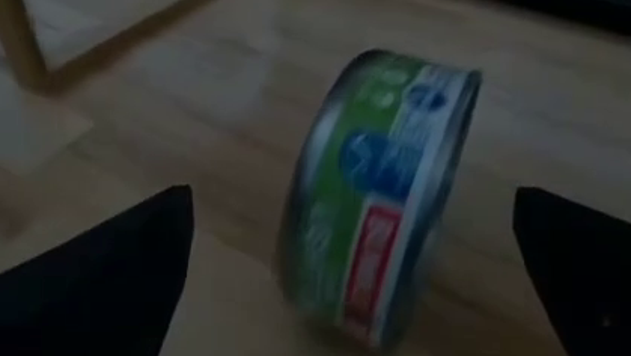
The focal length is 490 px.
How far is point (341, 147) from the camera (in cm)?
12.1
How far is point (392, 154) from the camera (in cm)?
11.7
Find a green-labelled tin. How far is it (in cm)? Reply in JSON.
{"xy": [374, 193], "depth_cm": 11.6}
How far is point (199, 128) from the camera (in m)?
0.238
